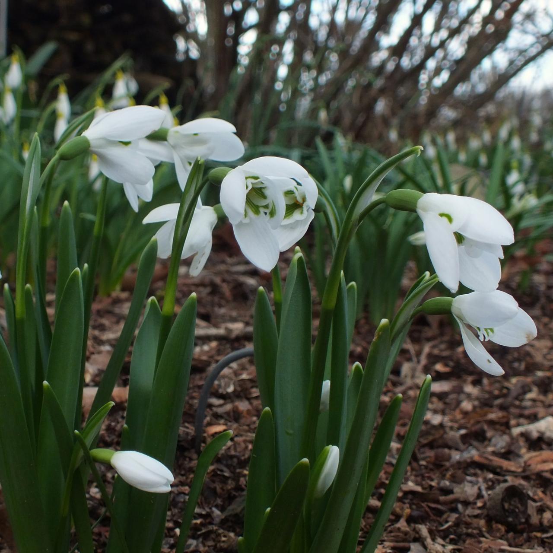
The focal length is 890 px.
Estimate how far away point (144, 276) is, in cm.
34.7
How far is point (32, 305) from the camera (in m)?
0.34
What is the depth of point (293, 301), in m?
0.32
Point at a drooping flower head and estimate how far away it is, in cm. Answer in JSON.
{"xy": [268, 206], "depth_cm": 30.8}
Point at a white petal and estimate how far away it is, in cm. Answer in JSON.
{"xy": [442, 249], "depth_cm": 26.8}
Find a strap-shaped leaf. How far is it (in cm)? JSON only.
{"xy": [293, 367], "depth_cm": 32.7}
